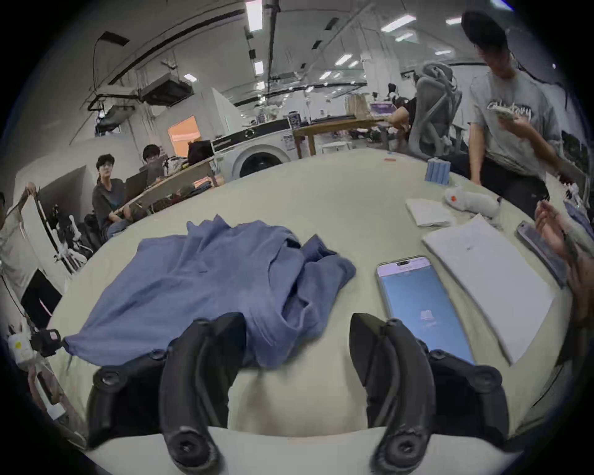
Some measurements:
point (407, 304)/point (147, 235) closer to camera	point (407, 304)
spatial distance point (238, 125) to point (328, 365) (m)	8.20
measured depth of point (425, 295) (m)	0.14
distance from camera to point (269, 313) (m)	0.15
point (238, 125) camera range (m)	6.23
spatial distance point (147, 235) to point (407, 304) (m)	0.85
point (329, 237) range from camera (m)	0.27
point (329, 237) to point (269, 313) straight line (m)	0.16
